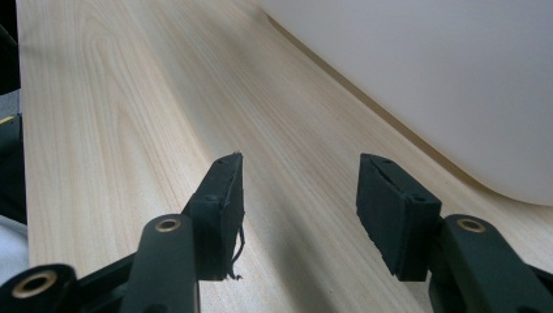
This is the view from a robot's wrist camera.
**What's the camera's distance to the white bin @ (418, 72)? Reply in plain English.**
The camera sees the white bin @ (418, 72) at a depth of 11.4 centimetres.

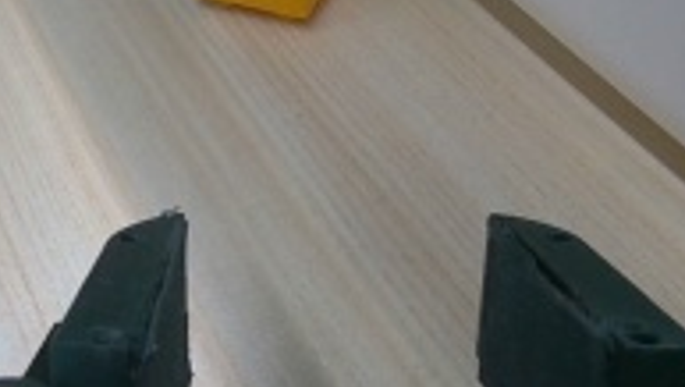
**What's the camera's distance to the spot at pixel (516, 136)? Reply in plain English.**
The camera sees the spot at pixel (516, 136) at a depth of 16.2 centimetres.

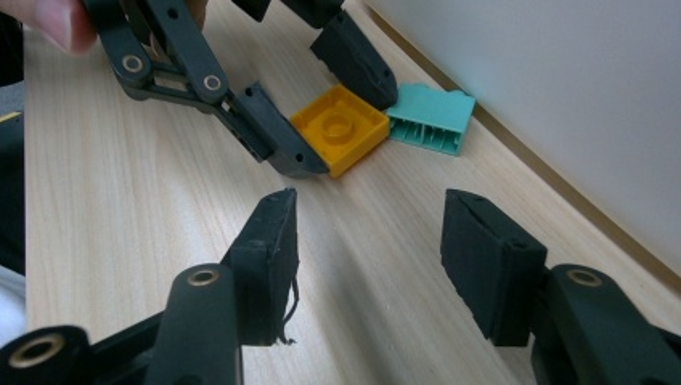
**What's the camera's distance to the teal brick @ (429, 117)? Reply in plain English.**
The camera sees the teal brick @ (429, 117) at a depth of 13.6 centimetres.

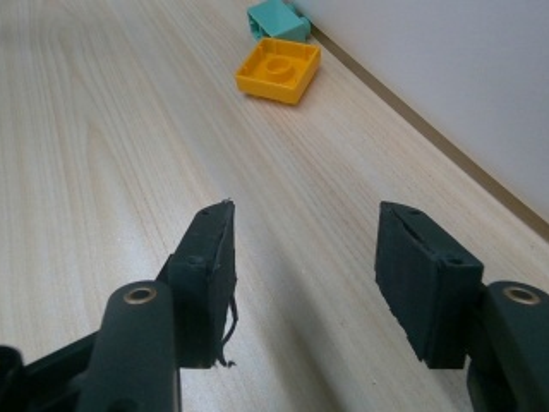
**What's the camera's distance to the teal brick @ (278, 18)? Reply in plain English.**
The camera sees the teal brick @ (278, 18) at a depth of 19.6 centimetres.

